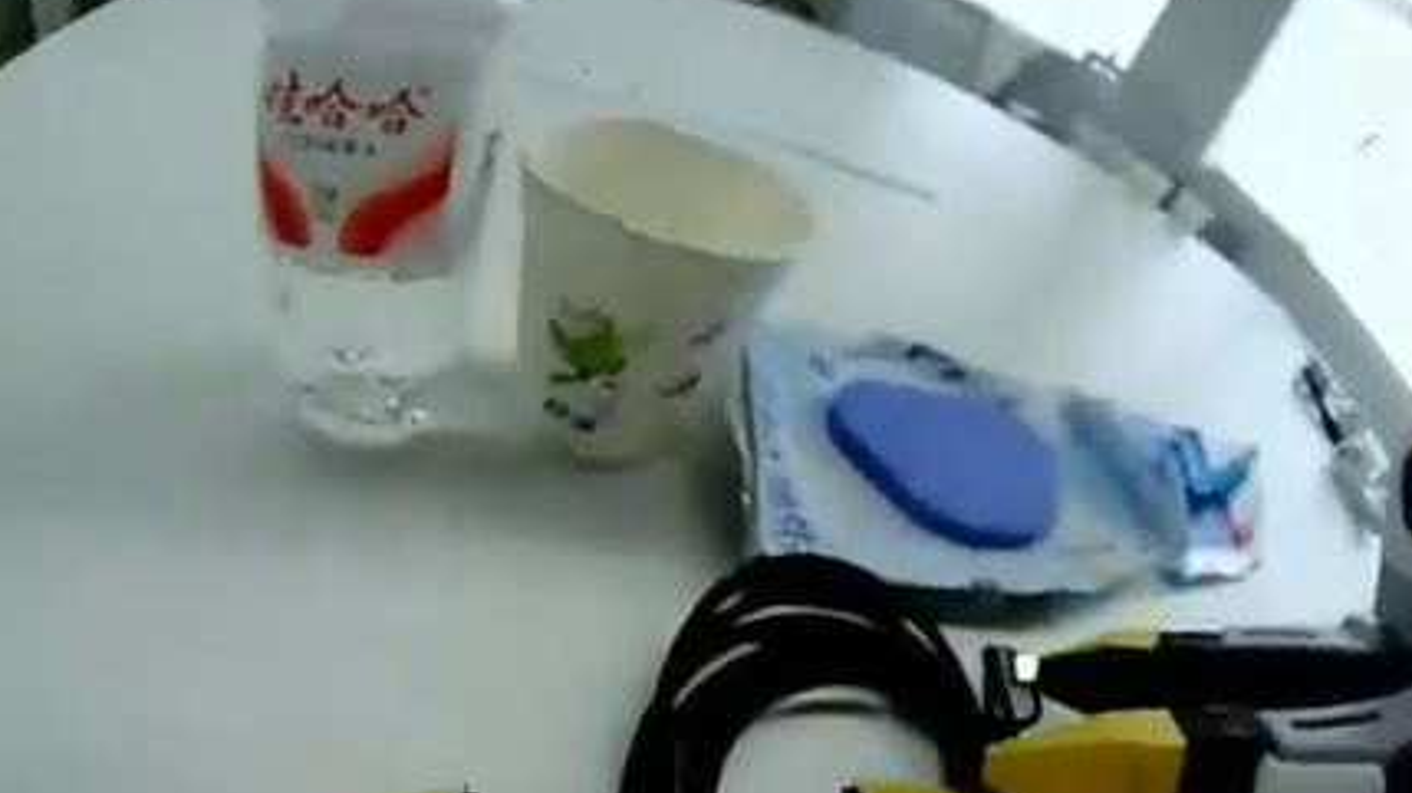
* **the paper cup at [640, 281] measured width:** 57 millimetres
